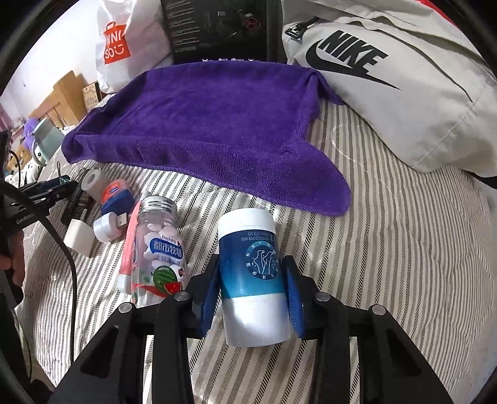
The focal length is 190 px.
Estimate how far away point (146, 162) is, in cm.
16.7
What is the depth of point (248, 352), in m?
0.097
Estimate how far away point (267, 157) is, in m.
0.121
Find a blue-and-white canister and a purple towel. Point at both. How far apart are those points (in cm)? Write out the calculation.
Blue-and-white canister: at (252, 286), depth ~ 8.4 cm
Purple towel: at (225, 124), depth ~ 19.3 cm
Offset in the image plane ~ 13.4 cm
Depth offset = 19.3 - 8.4 = 10.9 cm
Straight-line distance = sqrt(offset in the image plane**2 + depth offset**2) = sqrt(13.4**2 + 10.9**2) = 17.3 cm
